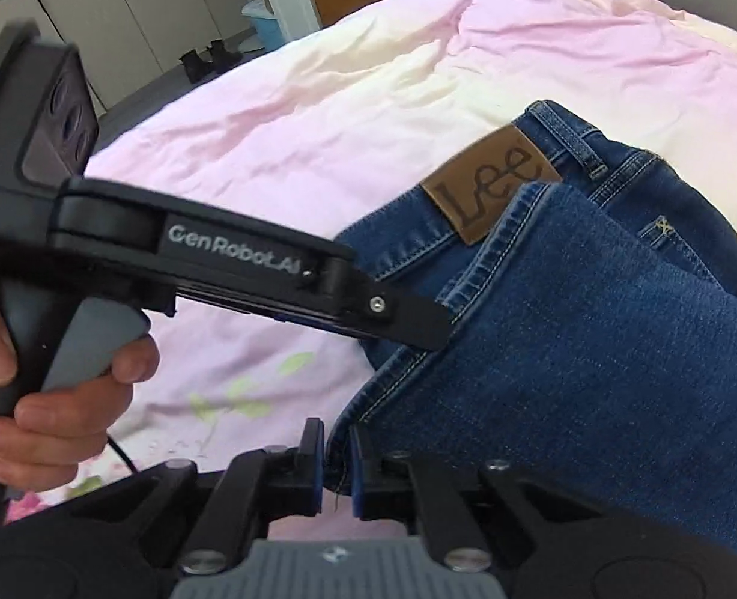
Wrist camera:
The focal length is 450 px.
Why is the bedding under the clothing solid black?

It isn't black; it's mostly pale pink and cream.

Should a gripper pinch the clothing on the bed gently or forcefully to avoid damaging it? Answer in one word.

Gently

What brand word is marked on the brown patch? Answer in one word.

Lee

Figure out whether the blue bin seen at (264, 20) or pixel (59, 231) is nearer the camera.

pixel (59, 231)

